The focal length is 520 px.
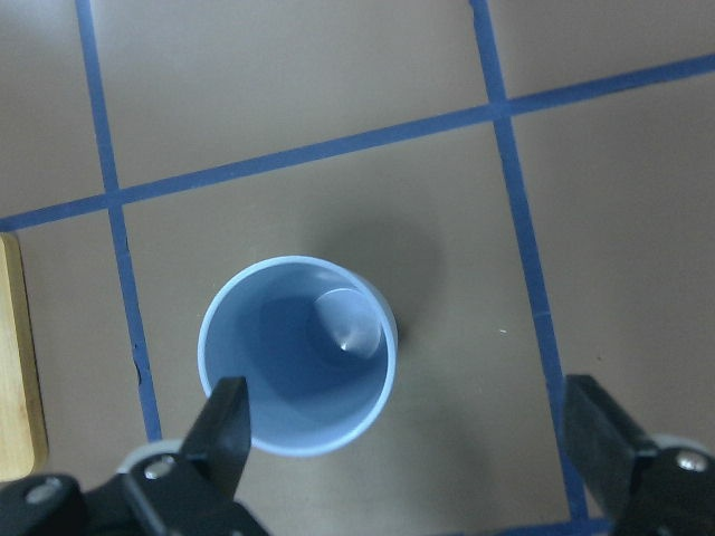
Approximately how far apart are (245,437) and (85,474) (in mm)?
246

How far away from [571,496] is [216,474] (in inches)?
9.19

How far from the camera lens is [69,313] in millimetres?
327

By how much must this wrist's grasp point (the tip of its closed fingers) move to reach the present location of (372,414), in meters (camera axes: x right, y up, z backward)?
(-0.009, -0.015, -0.029)

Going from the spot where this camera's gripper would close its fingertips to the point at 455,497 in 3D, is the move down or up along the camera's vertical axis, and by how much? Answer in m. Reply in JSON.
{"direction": "down", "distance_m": 0.090}

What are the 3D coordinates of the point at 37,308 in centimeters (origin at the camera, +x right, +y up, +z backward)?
(-20.9, -2.7, -33.1)

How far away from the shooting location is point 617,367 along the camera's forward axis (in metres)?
0.278

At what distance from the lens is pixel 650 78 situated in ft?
0.906

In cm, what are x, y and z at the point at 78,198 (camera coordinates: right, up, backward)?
(-18.0, 4.3, -32.7)

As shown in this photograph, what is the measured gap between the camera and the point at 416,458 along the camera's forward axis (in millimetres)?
294

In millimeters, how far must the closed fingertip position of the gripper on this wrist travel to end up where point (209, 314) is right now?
88

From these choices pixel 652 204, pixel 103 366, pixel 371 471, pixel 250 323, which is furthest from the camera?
pixel 103 366

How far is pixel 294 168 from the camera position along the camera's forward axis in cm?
30.6

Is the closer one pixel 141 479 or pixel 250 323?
pixel 141 479

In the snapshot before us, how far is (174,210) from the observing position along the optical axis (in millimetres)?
316

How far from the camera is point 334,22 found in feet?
0.994

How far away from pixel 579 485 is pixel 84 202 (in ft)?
1.097

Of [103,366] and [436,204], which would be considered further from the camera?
[103,366]

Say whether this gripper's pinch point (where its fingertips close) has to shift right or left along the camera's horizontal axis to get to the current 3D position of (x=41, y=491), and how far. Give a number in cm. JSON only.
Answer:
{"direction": "left", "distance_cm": 7.0}

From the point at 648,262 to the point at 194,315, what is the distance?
25.7 cm

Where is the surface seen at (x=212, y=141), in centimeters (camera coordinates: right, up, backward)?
(-9.2, 7.5, -31.4)

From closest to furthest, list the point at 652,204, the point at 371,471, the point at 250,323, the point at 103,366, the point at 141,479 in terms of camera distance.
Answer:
the point at 141,479 → the point at 250,323 → the point at 652,204 → the point at 371,471 → the point at 103,366

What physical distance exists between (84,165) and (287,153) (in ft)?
0.433

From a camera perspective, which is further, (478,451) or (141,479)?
(478,451)

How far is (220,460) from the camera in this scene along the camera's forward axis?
0.119 metres

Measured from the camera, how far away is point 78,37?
32.8 centimetres

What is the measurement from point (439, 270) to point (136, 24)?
0.240 meters
